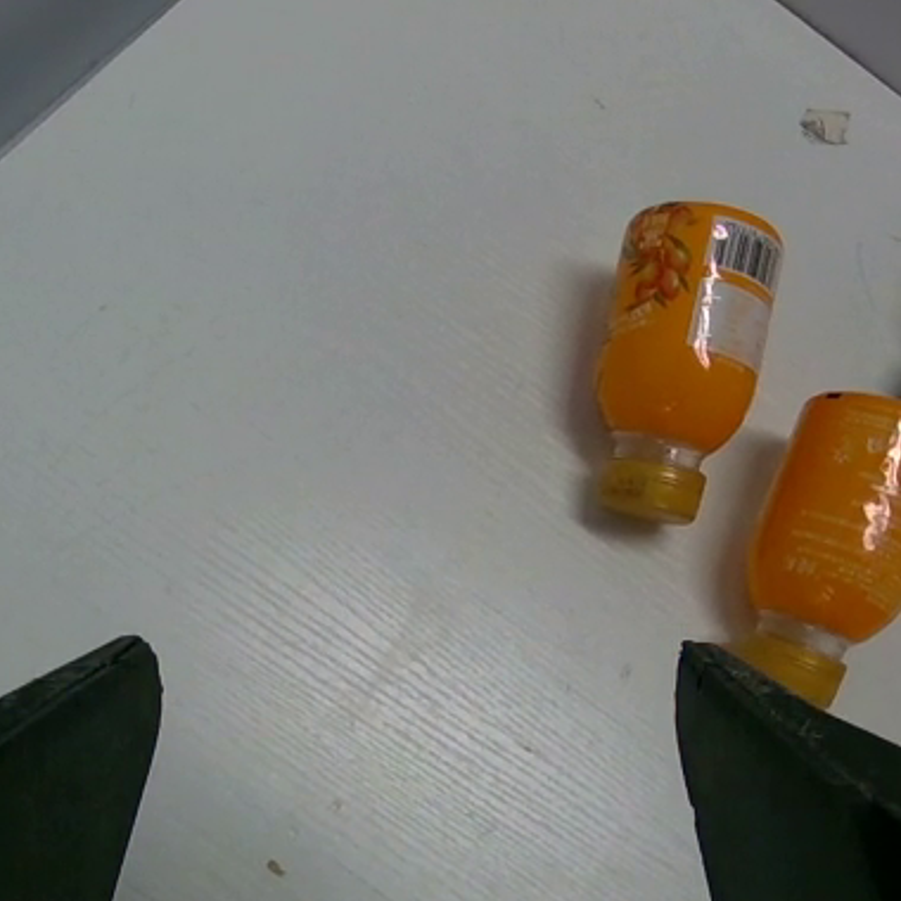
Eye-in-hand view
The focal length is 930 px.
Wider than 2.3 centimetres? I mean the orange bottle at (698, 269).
yep

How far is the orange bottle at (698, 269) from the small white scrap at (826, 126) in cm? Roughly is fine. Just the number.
20

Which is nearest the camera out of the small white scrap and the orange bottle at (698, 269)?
orange bottle

